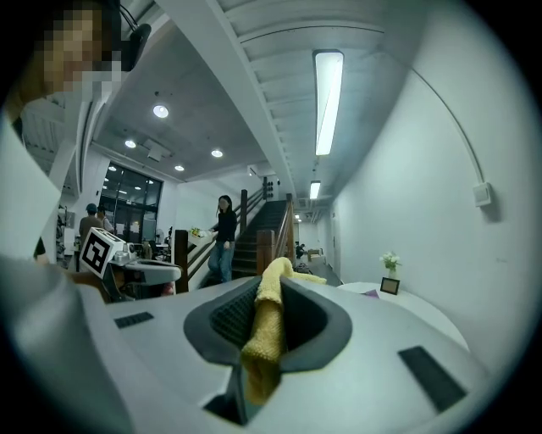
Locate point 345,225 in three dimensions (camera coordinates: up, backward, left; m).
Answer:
(-0.240, -2.543, -1.607)

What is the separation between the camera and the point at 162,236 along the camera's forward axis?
314.8 cm

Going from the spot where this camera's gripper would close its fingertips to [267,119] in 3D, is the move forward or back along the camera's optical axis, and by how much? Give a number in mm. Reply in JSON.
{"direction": "forward", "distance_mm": 1019}

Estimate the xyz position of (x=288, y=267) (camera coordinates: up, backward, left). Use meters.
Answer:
(-0.051, -0.119, -0.017)

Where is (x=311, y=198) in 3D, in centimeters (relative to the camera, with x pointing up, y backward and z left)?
(46.6, -356.2, -115.1)

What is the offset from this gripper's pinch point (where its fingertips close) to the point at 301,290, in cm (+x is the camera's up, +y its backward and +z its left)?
(0.0, 2.6, -2.8)

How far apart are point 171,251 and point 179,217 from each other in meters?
0.547

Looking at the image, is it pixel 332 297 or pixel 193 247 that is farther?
pixel 193 247

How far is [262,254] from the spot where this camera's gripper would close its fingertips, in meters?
1.213

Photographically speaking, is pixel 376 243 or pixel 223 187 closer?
pixel 376 243

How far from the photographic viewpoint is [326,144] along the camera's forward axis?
1.294 m

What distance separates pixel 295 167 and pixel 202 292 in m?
2.700

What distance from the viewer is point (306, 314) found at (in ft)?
0.225

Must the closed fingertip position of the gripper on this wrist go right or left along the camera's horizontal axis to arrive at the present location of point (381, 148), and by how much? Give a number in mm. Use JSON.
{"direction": "right", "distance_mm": 1116}

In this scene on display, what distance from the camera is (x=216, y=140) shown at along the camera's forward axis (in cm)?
256.2

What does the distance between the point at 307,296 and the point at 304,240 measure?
5394mm

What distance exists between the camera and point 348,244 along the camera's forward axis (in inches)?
91.61

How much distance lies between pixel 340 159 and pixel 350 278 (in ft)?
7.606

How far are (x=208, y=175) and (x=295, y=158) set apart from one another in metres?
3.116

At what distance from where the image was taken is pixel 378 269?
1152mm

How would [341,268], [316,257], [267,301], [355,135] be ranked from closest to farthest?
[267,301]
[355,135]
[341,268]
[316,257]

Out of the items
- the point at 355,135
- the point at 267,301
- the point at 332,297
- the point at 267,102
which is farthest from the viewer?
the point at 355,135

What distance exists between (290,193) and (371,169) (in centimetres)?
229.0

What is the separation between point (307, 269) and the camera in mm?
3065

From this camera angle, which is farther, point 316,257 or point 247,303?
point 316,257

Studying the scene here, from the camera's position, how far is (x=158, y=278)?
16.9cm

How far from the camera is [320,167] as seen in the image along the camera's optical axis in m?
2.469
